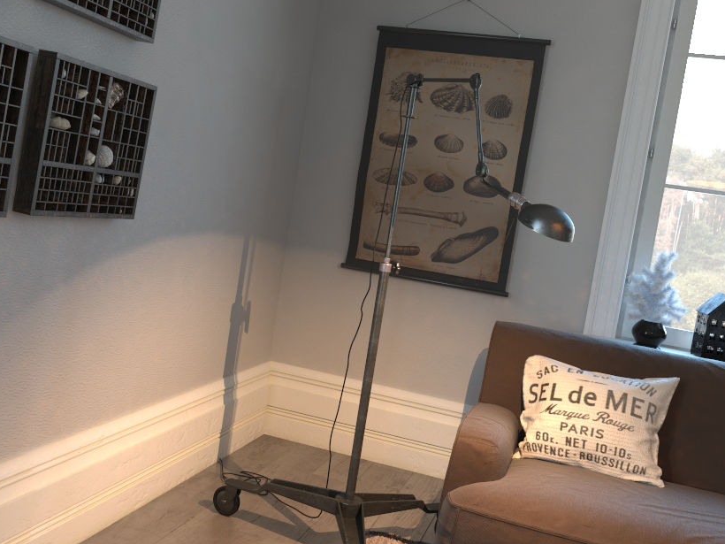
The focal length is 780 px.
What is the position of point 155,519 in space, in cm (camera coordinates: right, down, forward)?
(-72, 86, 273)

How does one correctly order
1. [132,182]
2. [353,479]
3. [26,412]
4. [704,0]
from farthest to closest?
[704,0]
[353,479]
[132,182]
[26,412]

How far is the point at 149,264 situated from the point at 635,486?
5.72 feet

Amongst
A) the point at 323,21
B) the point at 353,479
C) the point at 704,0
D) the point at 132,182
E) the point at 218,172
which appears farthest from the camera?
the point at 323,21

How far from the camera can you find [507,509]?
2.27 metres

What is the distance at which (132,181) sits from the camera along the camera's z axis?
237cm

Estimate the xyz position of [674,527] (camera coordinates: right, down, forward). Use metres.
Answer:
(0.87, 0.71, 2.21)

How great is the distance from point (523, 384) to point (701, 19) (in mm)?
1757

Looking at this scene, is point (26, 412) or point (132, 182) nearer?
point (26, 412)

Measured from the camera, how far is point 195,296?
3019 mm

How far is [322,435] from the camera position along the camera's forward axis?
3.76 meters

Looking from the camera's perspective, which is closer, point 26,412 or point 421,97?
point 26,412

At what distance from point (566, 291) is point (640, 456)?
1022mm

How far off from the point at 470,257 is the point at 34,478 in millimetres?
2031

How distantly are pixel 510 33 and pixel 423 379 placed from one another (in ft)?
5.29

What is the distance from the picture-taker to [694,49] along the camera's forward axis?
330 centimetres

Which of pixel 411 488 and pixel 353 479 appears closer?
pixel 353 479

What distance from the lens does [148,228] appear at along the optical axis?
8.57 ft

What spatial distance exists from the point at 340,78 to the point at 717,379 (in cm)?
210

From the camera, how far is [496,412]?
2758 millimetres

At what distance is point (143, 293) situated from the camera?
105 inches

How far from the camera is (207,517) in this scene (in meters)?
2.81

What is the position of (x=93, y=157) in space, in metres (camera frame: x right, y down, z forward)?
(-0.74, -0.32, 2.16)
